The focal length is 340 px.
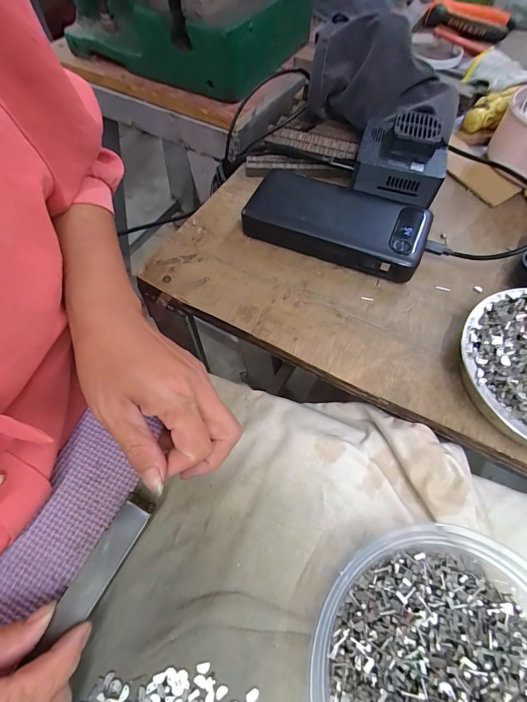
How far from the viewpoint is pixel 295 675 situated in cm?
19.0

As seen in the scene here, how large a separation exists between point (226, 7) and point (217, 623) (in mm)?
648

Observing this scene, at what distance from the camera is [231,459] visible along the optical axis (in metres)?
0.25

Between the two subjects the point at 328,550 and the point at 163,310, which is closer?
the point at 328,550

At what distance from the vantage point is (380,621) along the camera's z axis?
0.569ft

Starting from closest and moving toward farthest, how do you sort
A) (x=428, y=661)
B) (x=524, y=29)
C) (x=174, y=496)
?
(x=428, y=661) < (x=174, y=496) < (x=524, y=29)

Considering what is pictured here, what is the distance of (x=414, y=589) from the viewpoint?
0.18 m

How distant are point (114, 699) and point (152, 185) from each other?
5.597 feet

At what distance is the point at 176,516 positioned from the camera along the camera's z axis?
0.23 metres

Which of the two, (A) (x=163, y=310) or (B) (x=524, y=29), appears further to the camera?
(B) (x=524, y=29)

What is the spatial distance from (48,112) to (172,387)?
177mm

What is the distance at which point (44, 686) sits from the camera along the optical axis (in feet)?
0.50

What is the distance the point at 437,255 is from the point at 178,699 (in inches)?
13.75

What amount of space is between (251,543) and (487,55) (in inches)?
22.23

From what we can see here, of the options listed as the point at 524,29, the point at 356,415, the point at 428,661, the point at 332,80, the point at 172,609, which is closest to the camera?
the point at 428,661

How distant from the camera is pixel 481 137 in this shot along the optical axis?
372 mm

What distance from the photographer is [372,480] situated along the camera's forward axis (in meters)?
0.24

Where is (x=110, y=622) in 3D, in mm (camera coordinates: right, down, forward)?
(-91, 161, 202)

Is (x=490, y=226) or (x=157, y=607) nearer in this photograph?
(x=157, y=607)

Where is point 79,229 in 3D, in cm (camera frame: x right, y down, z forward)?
(-12.7, -8.4, 23.7)

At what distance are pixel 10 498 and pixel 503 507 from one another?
0.33 metres

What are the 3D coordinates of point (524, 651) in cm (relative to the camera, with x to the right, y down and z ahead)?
(12.9, 14.8, 16.9)

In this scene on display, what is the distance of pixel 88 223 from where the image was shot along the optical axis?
24.6 centimetres
